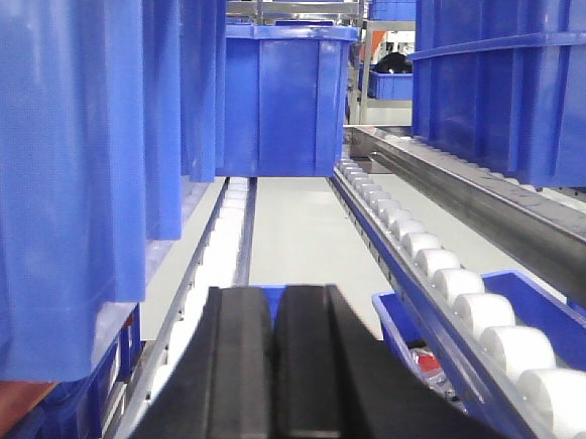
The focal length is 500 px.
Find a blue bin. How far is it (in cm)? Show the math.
Position in the image: (284, 69)
Edges: (281, 176), (292, 27)
Size in the image = √((292 - 281)² + (176 - 27)²) = 149 px
Actual size ≈ 17.5 cm
Depth = focal length · actual size / size in the image = 500 · 17.5 / 149 = 58.7 cm
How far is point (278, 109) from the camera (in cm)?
58.8
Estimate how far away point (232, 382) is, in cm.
8.0
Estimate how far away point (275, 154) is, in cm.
59.9
